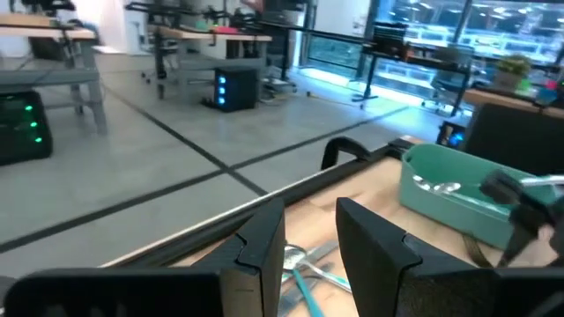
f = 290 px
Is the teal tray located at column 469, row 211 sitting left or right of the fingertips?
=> right
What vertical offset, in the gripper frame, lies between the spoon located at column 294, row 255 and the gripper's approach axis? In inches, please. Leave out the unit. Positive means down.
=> +6.6
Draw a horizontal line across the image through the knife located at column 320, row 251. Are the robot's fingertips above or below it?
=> above
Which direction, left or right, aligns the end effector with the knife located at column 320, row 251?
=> right
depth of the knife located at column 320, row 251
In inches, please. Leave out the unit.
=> 14.2
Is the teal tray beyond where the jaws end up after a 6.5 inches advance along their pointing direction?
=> yes
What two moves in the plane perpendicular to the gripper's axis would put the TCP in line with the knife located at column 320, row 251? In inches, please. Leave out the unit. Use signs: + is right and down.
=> +1.3, +6.9
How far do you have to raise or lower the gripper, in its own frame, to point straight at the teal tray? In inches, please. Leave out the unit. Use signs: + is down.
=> +6.1
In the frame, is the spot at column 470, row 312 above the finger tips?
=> no
